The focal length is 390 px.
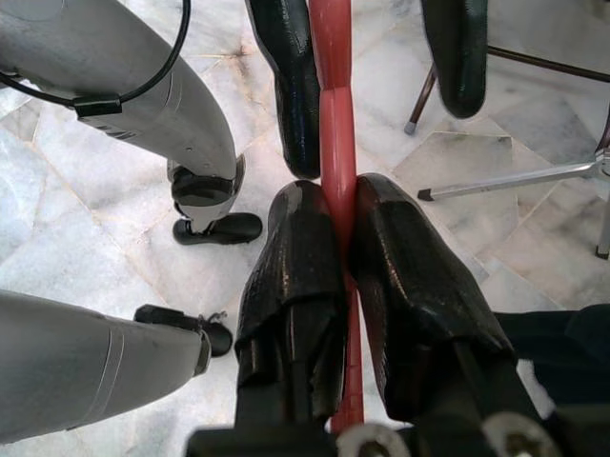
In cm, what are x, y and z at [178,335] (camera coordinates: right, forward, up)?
(-13.8, 41.1, -12.0)

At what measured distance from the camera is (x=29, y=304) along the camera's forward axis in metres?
0.251

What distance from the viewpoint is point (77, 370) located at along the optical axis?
25.7 centimetres

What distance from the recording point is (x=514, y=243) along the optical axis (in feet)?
2.822

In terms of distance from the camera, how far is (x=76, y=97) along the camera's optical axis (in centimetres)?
28.0

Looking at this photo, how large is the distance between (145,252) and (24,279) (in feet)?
0.871

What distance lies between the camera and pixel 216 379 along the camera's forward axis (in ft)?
2.429

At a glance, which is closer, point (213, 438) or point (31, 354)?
point (213, 438)

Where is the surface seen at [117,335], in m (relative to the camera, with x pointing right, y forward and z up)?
(-0.149, 0.299, -0.088)

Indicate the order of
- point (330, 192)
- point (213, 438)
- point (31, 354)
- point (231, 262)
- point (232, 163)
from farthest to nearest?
1. point (231, 262)
2. point (232, 163)
3. point (31, 354)
4. point (330, 192)
5. point (213, 438)

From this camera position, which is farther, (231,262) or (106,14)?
(231,262)

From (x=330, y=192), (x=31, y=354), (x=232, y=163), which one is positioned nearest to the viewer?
(x=330, y=192)

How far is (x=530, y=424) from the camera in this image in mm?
62

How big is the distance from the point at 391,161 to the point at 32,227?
0.843 metres

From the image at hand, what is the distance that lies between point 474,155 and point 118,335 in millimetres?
869

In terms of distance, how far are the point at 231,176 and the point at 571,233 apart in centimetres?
79.1

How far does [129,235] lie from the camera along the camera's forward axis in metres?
0.854

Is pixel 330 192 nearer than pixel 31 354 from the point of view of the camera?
Yes

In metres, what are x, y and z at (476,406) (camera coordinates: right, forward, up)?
(0.029, 0.067, -0.032)

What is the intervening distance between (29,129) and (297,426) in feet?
3.894

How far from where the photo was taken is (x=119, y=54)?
0.271 metres

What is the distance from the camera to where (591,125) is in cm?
94.7

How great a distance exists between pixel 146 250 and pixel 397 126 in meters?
0.661
